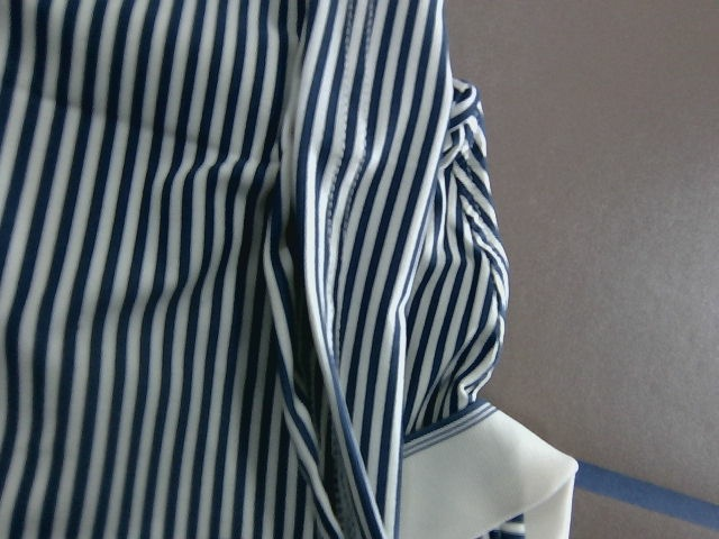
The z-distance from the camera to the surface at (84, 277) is fourteen centimetres.
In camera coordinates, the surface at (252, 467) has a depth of fifteen centimetres.
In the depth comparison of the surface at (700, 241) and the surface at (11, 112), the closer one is the surface at (11, 112).
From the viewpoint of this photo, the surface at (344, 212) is sixteen centimetres away.
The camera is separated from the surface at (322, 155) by fifteen centimetres.
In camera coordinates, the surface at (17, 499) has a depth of thirteen centimetres.
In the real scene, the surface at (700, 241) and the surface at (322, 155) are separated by eighteen centimetres, point to point.
